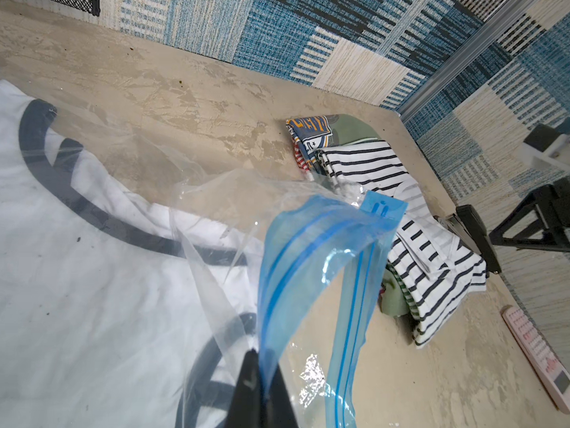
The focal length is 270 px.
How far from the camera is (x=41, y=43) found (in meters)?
0.298

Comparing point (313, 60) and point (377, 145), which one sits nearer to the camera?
point (377, 145)

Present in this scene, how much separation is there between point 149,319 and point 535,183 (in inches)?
30.55

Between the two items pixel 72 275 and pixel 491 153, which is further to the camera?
pixel 491 153

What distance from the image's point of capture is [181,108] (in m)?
0.368

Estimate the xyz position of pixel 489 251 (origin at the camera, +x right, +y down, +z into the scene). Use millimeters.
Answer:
(397, 68, 564)

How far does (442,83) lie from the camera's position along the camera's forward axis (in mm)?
746

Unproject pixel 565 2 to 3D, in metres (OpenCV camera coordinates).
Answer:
(0.548, -0.388, 0.571)

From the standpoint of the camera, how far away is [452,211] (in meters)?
0.671

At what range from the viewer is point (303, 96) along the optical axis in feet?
1.880

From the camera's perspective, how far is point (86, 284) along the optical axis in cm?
20.7

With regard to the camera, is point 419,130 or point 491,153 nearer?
point 491,153

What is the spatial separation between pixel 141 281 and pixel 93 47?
317 millimetres

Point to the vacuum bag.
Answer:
(304,266)

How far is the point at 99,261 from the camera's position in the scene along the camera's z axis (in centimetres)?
22.0

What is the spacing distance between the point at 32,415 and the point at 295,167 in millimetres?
384

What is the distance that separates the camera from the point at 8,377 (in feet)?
0.526

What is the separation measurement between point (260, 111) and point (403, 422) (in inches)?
17.73
